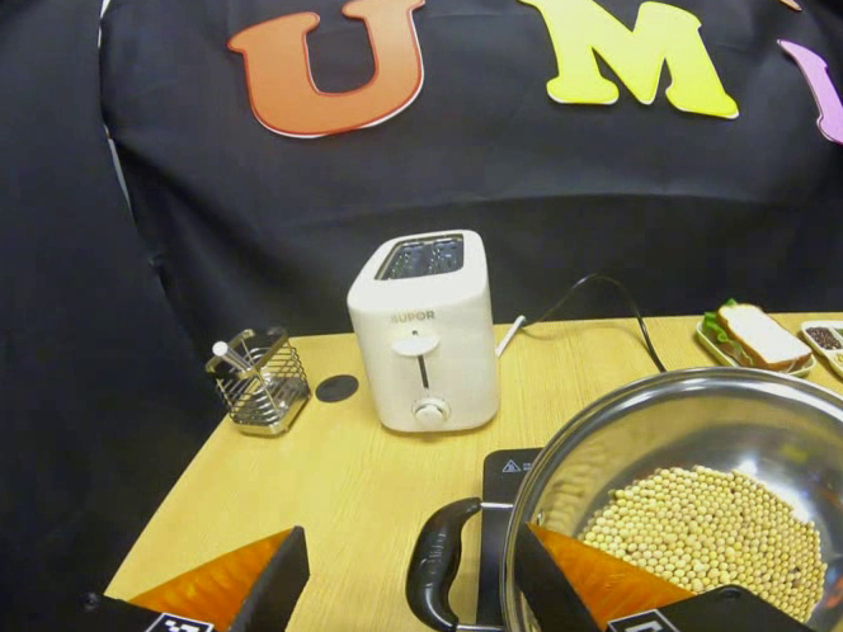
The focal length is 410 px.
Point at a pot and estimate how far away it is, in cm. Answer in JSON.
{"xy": [752, 420], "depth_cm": 19.7}
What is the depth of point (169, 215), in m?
0.538
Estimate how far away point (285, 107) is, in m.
0.446
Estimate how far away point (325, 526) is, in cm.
29.1
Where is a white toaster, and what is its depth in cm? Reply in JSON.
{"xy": [418, 293], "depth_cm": 29.8}
